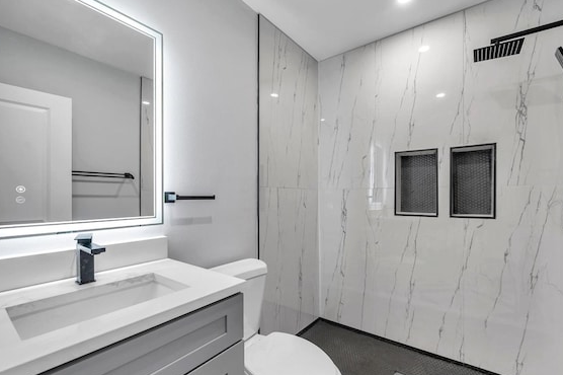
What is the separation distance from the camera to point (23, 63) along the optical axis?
1040mm

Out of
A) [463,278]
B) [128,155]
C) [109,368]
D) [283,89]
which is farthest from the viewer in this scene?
[283,89]

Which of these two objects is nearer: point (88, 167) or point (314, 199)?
point (88, 167)

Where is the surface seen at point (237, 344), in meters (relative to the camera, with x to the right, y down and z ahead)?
(-0.16, 0.57, 0.97)

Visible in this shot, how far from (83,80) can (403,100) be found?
204 cm

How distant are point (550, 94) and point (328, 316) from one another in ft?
7.68

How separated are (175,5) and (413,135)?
178cm

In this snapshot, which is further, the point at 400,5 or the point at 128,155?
the point at 400,5

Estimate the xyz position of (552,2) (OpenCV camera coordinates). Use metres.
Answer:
(1.64, -1.11, 1.61)

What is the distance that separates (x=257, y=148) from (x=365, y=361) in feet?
5.76

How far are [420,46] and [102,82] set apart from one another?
6.93ft

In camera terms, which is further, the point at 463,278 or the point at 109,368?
the point at 463,278

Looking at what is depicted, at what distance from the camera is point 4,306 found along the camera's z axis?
32.3 inches

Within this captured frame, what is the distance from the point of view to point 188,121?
1.53m

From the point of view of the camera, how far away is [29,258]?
0.98 metres

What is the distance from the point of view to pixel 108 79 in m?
1.27

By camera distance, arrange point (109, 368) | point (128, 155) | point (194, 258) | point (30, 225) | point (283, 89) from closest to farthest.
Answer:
point (109, 368) → point (30, 225) → point (128, 155) → point (194, 258) → point (283, 89)

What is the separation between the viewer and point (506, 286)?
170 cm

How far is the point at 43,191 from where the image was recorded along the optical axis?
3.51 feet

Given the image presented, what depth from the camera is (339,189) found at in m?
2.48

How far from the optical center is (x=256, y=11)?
199 centimetres

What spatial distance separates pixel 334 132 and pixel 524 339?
2020 mm

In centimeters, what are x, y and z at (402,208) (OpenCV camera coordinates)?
(99, 17, 217)
